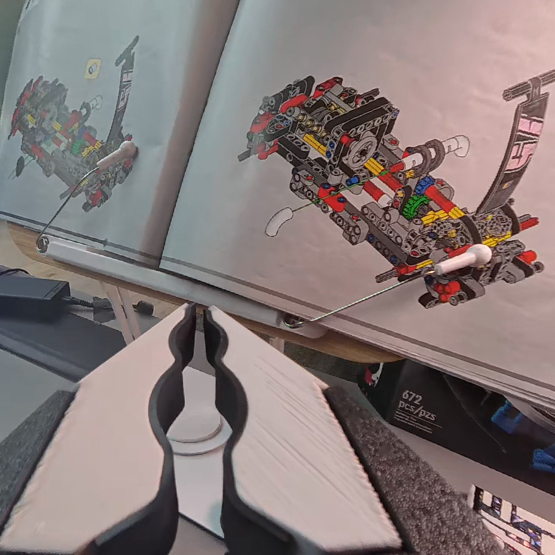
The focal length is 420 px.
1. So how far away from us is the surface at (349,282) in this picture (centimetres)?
22.2
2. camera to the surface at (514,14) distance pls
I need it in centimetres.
23.3
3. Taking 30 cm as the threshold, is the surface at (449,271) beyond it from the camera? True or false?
false
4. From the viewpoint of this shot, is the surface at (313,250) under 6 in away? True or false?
false
